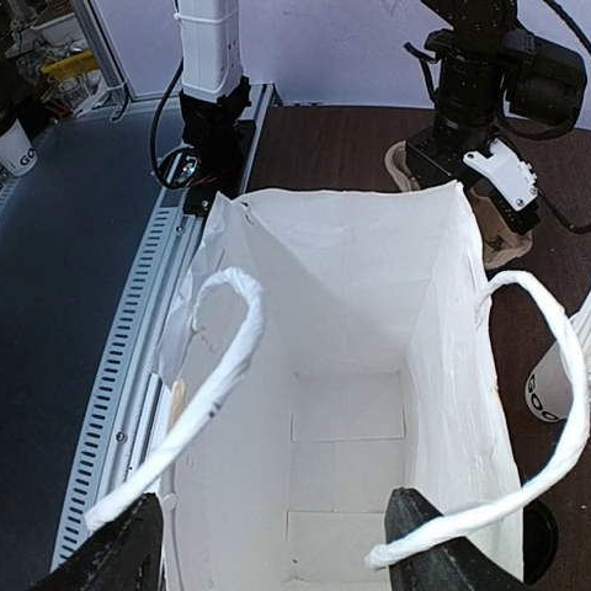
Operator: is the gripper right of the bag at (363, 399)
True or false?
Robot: false
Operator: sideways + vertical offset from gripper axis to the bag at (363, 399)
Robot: 92 mm to the right, 166 mm down
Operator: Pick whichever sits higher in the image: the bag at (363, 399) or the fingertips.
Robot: the bag at (363, 399)
